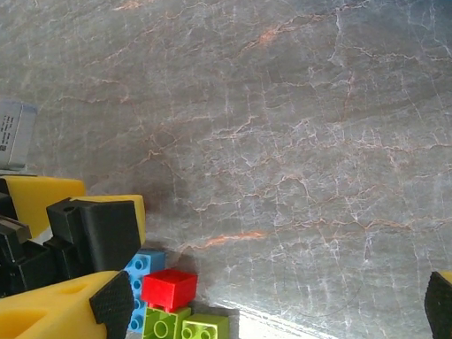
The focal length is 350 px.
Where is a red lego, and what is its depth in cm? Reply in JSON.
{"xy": [168, 288], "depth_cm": 26.6}
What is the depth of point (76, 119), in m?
0.365
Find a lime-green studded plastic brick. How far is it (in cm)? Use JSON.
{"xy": [205, 332], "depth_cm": 26.2}
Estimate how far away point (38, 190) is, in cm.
27.0
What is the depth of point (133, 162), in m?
0.332
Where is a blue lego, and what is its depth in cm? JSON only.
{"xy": [146, 262], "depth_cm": 28.9}
